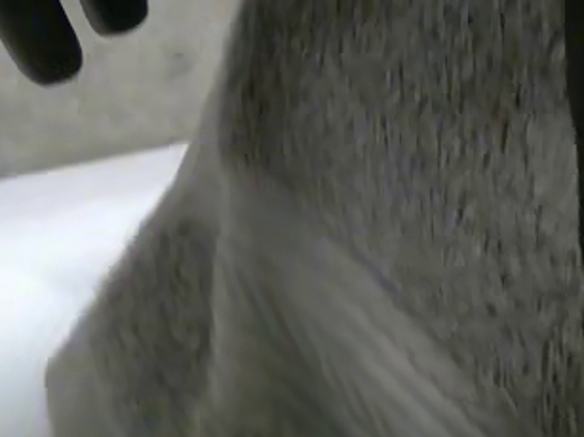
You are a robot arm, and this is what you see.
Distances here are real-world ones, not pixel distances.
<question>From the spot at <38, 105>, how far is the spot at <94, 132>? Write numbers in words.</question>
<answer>two inches</answer>
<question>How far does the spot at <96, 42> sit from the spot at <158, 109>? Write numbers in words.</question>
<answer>three inches</answer>
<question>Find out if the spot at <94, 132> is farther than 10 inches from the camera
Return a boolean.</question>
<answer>true</answer>
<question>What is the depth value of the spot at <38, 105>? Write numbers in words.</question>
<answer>twenty-four inches</answer>
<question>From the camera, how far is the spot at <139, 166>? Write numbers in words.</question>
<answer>twenty-three inches</answer>
